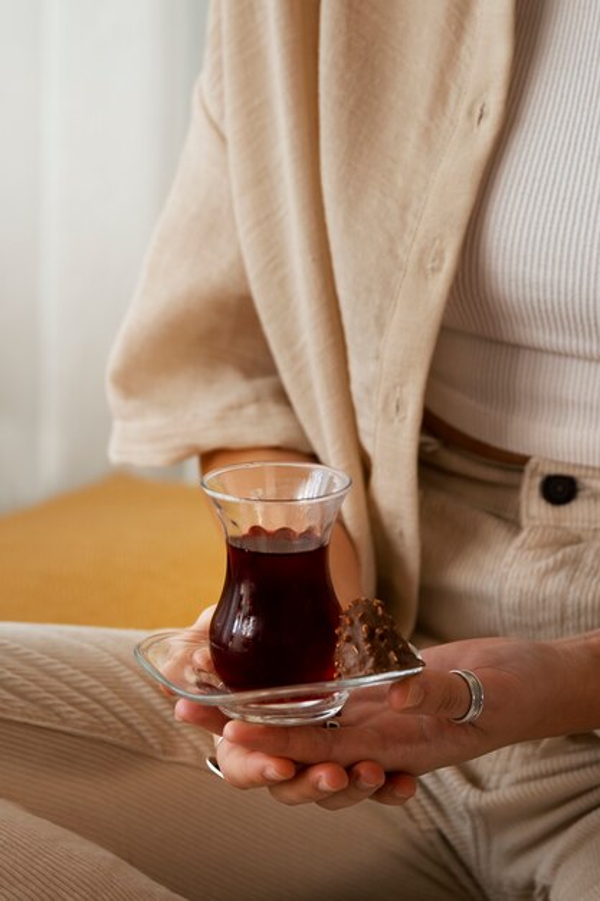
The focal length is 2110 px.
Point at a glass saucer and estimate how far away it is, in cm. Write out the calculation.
Location: (253, 704)
Endpoints: (141, 664), (420, 669)
Apparent span = sqrt((420 - 141)**2 + (669 - 664)**2) = 279 px
True span ~ 10.5 cm
Distance = focal length * true span / apparent span = 2110 * 10.5 / 279 = 79.4 cm
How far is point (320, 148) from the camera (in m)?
1.04
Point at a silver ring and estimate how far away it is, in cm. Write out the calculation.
Location: (474, 695)
Endpoints: (469, 669), (471, 721)
Apparent span = sqrt((471 - 469)**2 + (721 - 669)**2) = 52 px
True span ~ 2.0 cm
Distance = focal length * true span / apparent span = 2110 * 2.0 / 52 = 81.2 cm
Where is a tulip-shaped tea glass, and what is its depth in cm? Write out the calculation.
Location: (268, 602)
Endpoints: (251, 720), (288, 464)
Apparent span = sqrt((288 - 251)**2 + (720 - 464)**2) = 259 px
True span ~ 9.7 cm
Distance = focal length * true span / apparent span = 2110 * 9.7 / 259 = 79.0 cm
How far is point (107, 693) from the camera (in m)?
0.94
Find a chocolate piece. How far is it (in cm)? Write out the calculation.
Location: (370, 641)
Endpoints: (343, 612), (394, 668)
Apparent span = sqrt((394 - 343)**2 + (668 - 612)**2) = 76 px
True span ~ 2.8 cm
Distance = focal length * true span / apparent span = 2110 * 2.8 / 76 = 77.7 cm
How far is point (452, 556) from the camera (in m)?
1.01
